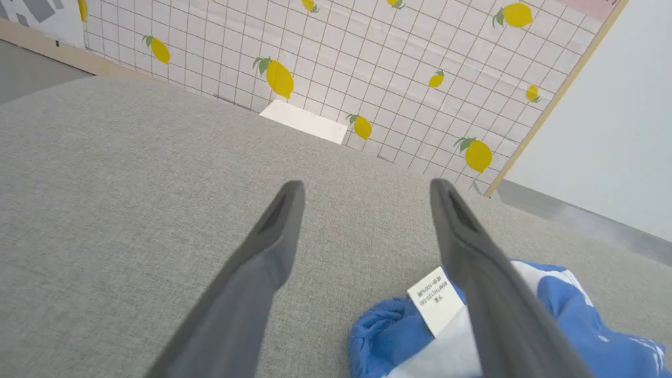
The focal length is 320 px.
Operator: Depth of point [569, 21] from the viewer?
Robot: About 64.2 cm.
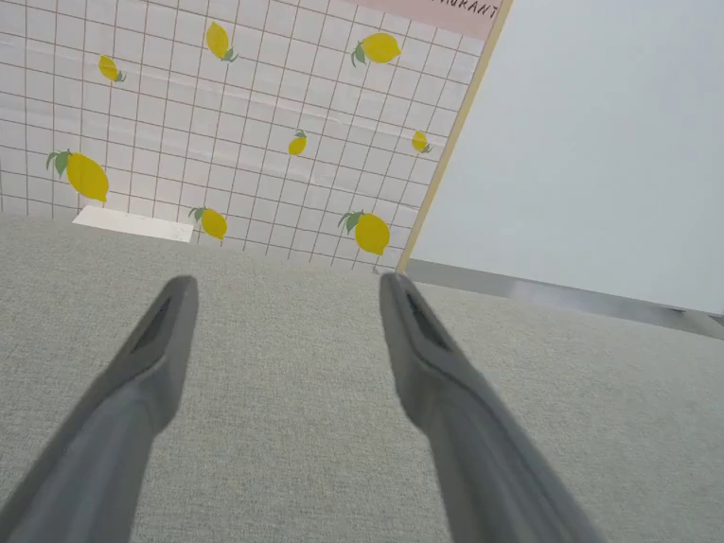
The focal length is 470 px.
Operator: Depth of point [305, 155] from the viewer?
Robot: About 88.5 cm.
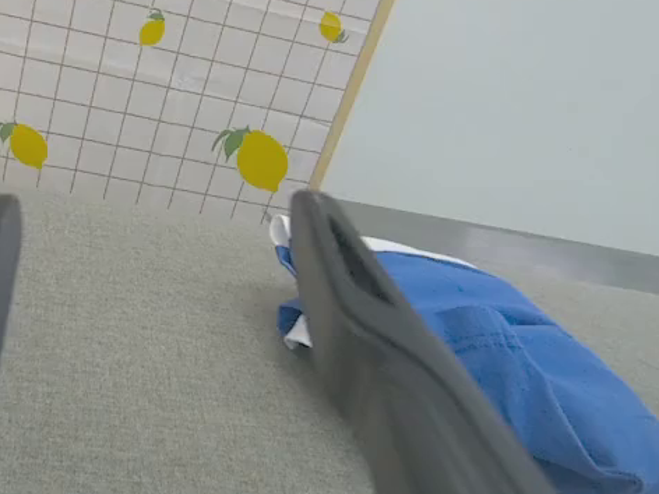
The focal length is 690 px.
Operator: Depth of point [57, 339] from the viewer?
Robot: About 29.3 cm.
